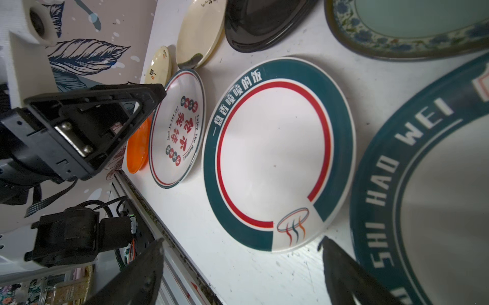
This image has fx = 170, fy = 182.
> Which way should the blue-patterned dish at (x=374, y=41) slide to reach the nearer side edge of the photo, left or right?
right
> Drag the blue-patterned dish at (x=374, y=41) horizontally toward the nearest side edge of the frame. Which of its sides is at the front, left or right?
right
